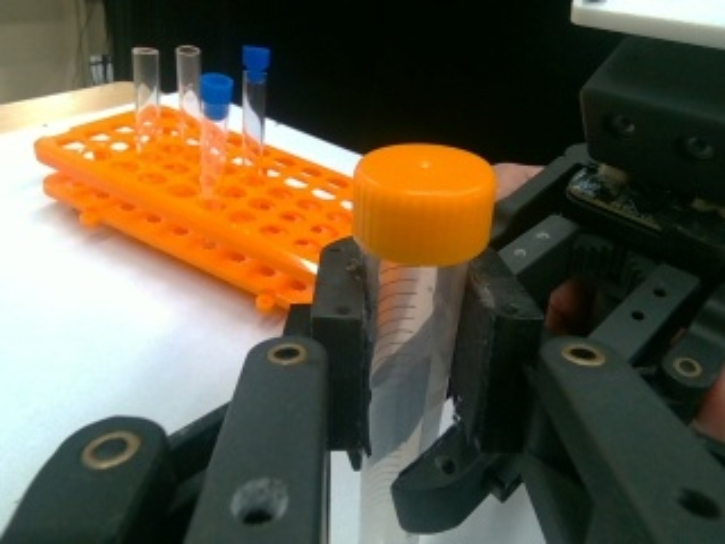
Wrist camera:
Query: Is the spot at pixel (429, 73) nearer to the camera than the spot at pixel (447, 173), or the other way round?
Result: spot at pixel (447, 173)
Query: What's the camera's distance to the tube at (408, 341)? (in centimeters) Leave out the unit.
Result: 8.4
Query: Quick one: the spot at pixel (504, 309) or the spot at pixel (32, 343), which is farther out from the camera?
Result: spot at pixel (32, 343)
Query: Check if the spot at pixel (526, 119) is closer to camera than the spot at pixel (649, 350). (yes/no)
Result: no
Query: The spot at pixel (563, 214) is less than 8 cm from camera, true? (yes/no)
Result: no
